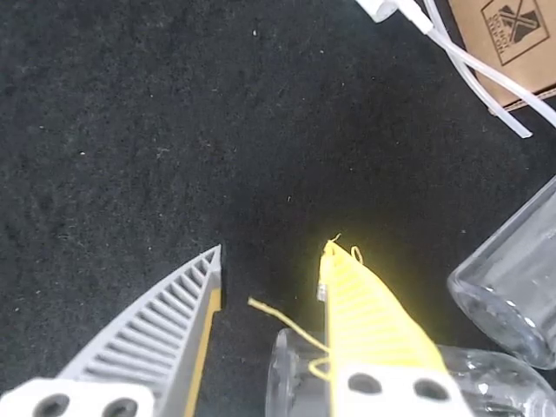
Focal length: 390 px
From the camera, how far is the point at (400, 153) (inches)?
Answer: 6.3 in
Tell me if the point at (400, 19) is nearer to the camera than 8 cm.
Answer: No
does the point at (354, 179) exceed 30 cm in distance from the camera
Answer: No
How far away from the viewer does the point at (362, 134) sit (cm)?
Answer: 15.9 cm
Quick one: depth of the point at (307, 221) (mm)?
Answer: 155 mm
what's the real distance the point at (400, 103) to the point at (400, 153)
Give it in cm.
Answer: 2.0 cm
